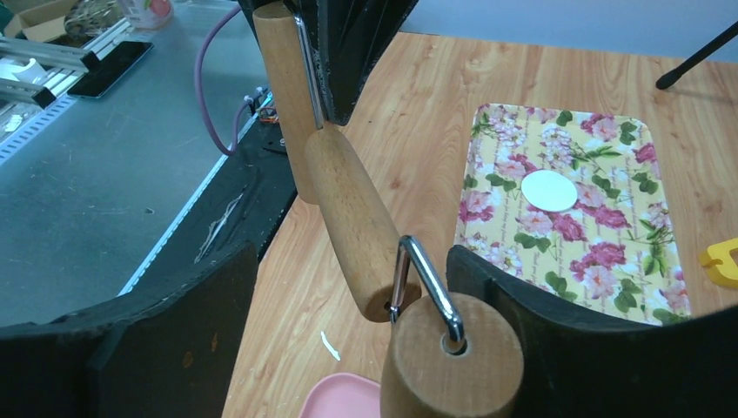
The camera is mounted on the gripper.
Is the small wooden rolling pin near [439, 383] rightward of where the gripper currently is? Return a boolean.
True
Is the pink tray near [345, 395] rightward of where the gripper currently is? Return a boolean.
False
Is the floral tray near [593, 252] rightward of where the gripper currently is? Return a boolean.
True
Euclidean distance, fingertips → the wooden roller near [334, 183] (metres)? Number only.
0.030
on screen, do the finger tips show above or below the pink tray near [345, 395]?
Above
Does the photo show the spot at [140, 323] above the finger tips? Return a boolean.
False
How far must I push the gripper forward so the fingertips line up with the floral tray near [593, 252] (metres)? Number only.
0.130
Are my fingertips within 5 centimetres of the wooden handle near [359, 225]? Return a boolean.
True
